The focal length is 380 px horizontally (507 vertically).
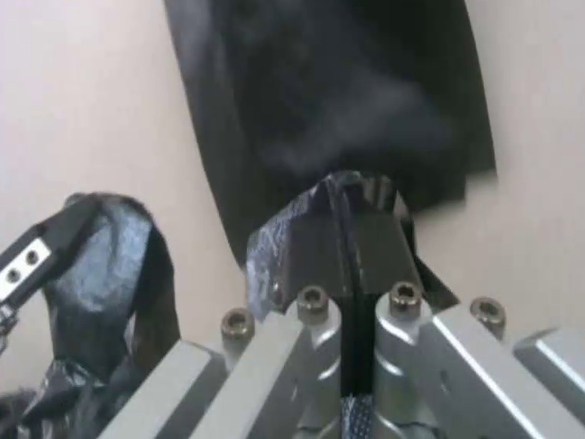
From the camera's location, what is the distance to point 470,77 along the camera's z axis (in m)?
0.322

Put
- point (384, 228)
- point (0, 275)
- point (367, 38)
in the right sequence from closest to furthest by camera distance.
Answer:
point (384, 228) → point (0, 275) → point (367, 38)

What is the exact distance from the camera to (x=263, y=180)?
40.0 centimetres

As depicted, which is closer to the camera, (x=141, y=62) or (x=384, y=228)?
(x=384, y=228)

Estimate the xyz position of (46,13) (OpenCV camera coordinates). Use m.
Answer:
(-0.362, -0.228, 0.553)

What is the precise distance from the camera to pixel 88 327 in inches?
8.80

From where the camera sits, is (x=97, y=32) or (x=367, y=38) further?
(x=97, y=32)

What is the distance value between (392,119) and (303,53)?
0.096m

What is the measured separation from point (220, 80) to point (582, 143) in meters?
0.349

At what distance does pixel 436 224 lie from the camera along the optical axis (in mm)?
428

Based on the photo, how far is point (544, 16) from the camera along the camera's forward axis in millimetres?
313

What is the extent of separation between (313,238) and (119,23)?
502 millimetres

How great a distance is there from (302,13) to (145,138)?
0.331 m

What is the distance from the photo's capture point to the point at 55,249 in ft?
0.697

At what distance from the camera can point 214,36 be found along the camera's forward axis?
36.4cm

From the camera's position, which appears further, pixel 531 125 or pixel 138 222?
pixel 531 125

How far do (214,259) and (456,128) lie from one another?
15.42 inches

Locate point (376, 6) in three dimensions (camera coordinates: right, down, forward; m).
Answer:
(0.074, -0.141, 0.323)

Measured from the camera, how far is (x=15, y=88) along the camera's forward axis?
2.089 feet

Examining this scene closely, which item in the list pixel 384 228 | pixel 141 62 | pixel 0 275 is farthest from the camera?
pixel 141 62

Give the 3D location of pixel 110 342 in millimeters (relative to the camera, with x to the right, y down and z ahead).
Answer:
(-106, 54, 225)

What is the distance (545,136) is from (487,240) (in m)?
0.103

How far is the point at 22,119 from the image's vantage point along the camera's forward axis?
26.06 inches
